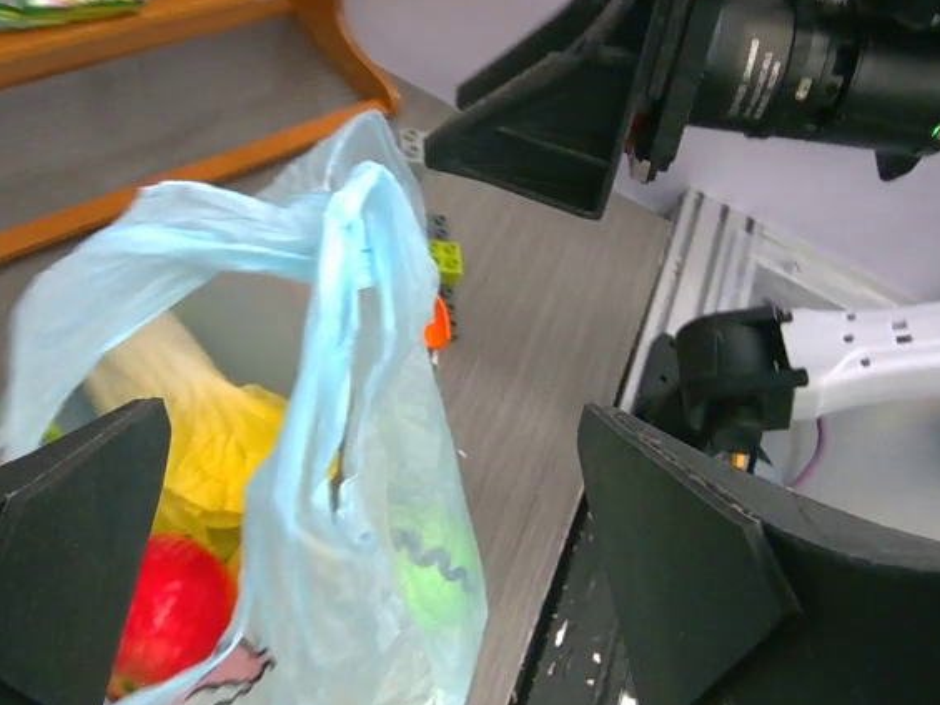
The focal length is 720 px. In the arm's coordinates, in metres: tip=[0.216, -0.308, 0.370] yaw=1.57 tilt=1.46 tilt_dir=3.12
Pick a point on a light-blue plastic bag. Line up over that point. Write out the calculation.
Light-blue plastic bag: at (346, 649)
Going straight down, the gripper lands at: (314, 543)
Offset right in the picture ≈ 0.020 m
Offset up in the picture ≈ -0.021 m
Picture right, in the arm's axes = (cos(yaw), sin(yaw)) = (cos(1.57), sin(1.57)) = (0.001, 1.000)
Picture up, in the arm's axes = (-sin(yaw), cos(yaw)) = (-1.000, 0.001)
Move = offset right × picture right + offset up × picture up = 0.020 × (0.001, 1.000) + (-0.021) × (-1.000, 0.001) = (0.021, 0.020) m
Target = tip + move = (0.216, -0.308) + (0.021, 0.020) = (0.237, -0.288) m
Length of the move = √(0.021² + 0.020²) = 0.029 m
Already lined up (within 0.02 m)? 0.029 ≥ 0.02, so no
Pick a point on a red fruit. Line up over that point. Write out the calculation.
Red fruit: at (185, 591)
Going straight down, the gripper lands at: (314, 543)
Offset right in the picture ≈ -0.045 m
Offset up in the picture ≈ 0.020 m, after correcting for the viewing angle (in raw pixels, the point is below the landing spot)
Picture right, in the arm's axes = (cos(yaw), sin(yaw)) = (cos(1.57), sin(1.57)) = (0.001, 1.000)
Picture up, in the arm's axes = (-sin(yaw), cos(yaw)) = (-1.000, 0.001)
Move = offset right × picture right + offset up × picture up = -0.045 × (0.001, 1.000) + 0.020 × (-1.000, 0.001) = (-0.020, -0.045) m
Target = tip + move = (0.216, -0.308) + (-0.020, -0.045) = (0.196, -0.353) m
Length of the move = √((-0.020)² + (-0.045)²) = 0.049 m
Already lined up (within 0.02 m)? 0.049 ≥ 0.02, so no
